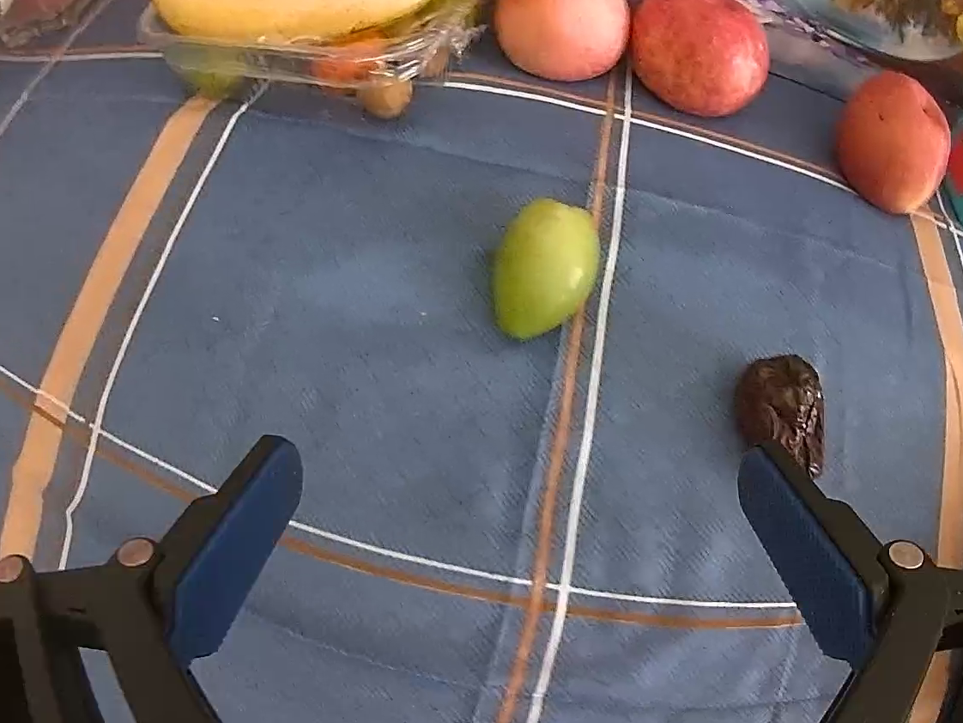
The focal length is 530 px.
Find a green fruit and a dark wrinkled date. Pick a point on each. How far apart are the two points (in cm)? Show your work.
Green fruit: pixel (551, 252), depth ~ 18.8 cm
Dark wrinkled date: pixel (780, 403), depth ~ 17.5 cm
Gap in the image plane ~ 10.2 cm
Depth gap = 18.8 - 17.5 = 1.3 cm
Total distance = sqrt(gap in the image plane**2 + depth gap**2) = sqrt(10.2**2 + 1.3**2) = 10.3 cm
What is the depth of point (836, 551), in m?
0.07
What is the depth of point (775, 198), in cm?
24.7
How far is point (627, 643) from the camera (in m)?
0.15
